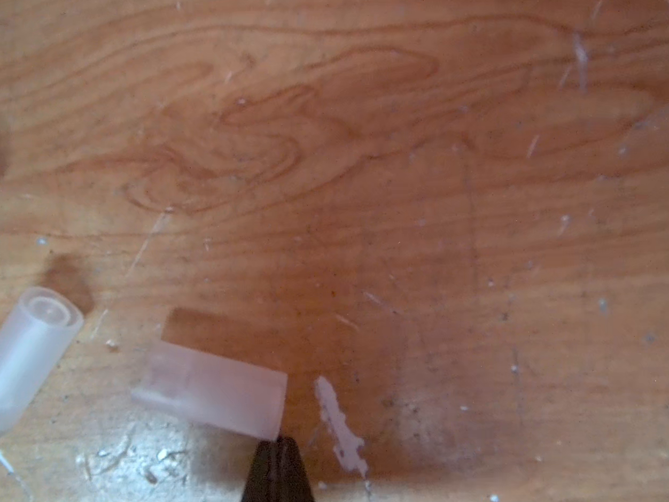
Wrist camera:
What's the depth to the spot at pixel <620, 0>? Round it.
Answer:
0.10 meters
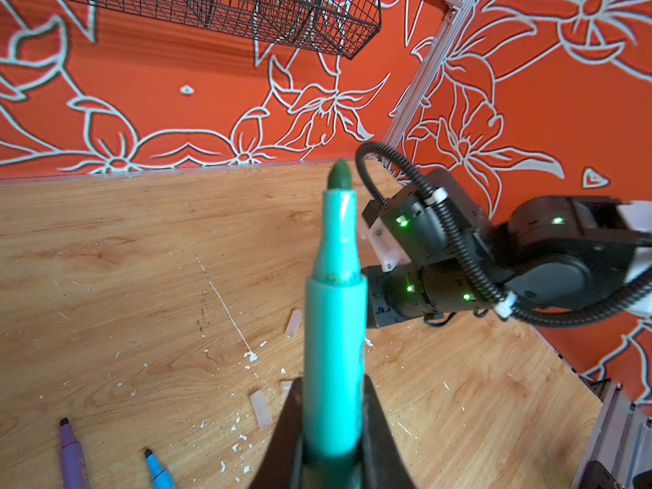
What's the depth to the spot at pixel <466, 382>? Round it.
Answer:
0.45 meters
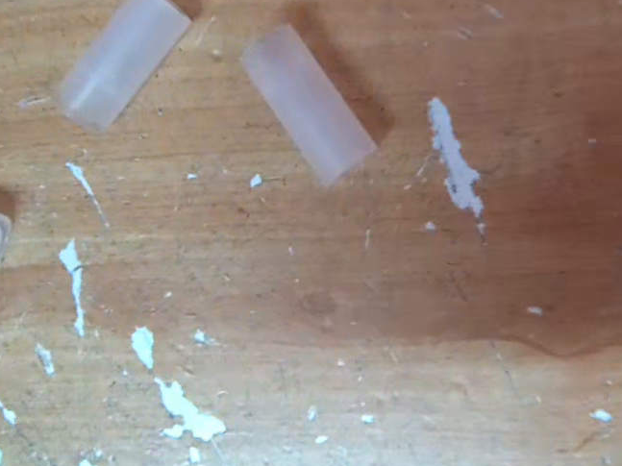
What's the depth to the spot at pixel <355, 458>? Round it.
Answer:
0.17 meters
